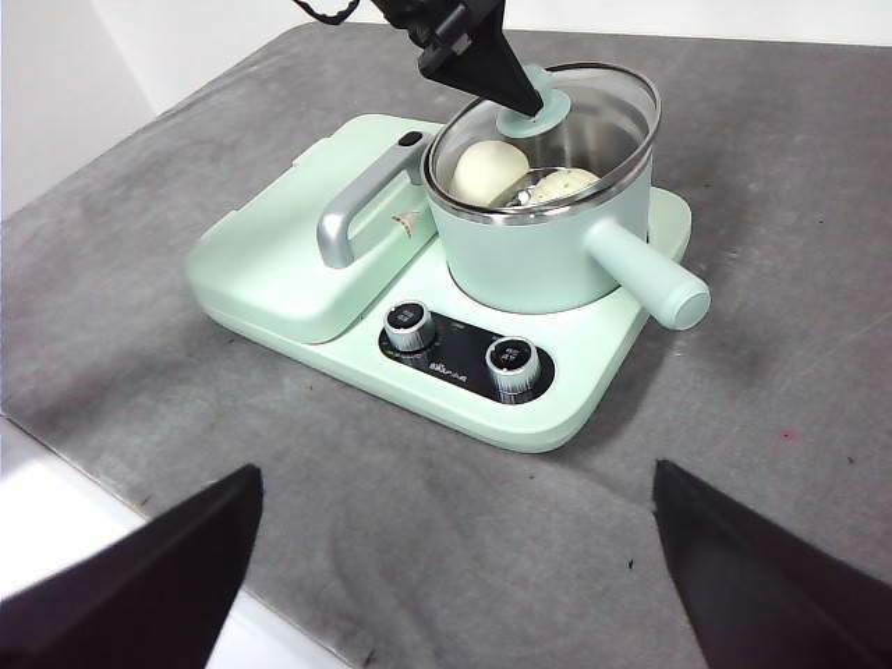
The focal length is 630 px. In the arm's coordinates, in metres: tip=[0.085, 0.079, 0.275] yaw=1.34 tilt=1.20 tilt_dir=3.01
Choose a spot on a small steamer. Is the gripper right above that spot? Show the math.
Small steamer: at (537, 258)
Spot straight below the gripper: below the picture
Gap right in the picture ≈ 0.017 m
Gap up in the picture ≈ 0.256 m
Picture right, in the arm's axes = (cos(yaw), sin(yaw)) = (cos(1.34), sin(1.34)) = (0.229, 0.973)
Picture up, in the arm's axes = (-sin(yaw), cos(yaw)) = (-0.973, 0.229)
Move = gap right · picture right + gap up · picture up = 0.017 · (0.229, 0.973) + 0.256 · (-0.973, 0.229) = (-0.245, 0.075) m
New position = tip + move = (0.085, 0.079) + (-0.245, 0.075) = (-0.160, 0.154) m
Length of the move = √((-0.245)² + 0.075²) = 0.256 m
Lined up (within 0.02 m)? 0.256 ≥ 0.02, so no
